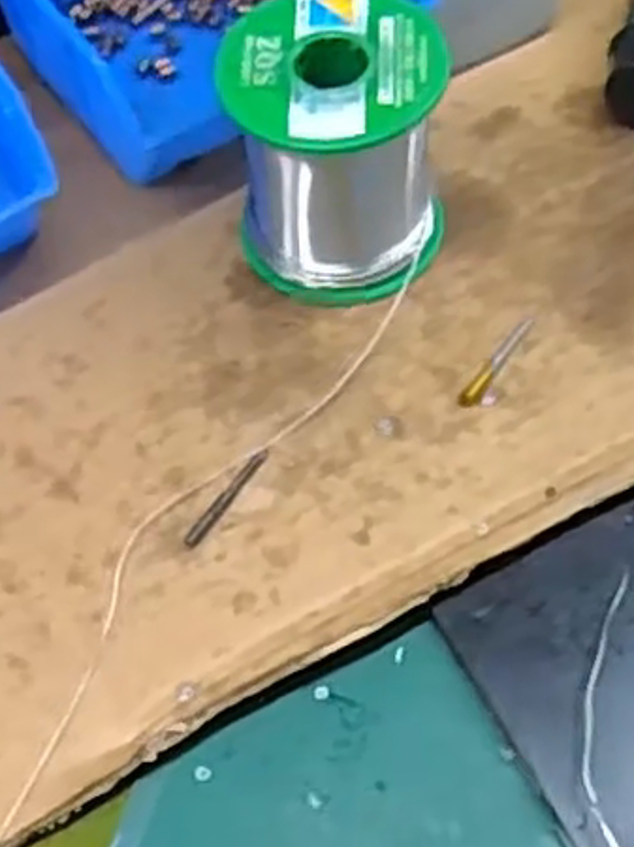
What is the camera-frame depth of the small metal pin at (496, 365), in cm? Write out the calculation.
Opposite edges: (532, 321), (460, 407)
True size parallel to the image plane ≈ 3.5 cm
Size in pixels = √((532 - 460)² + (407 - 321)²) = 112 px
Focal length ≈ 1210 px
Distance from the camera = focal length × true size / size in pixels = 1210 × 3.5 / 112 = 37.8 cm
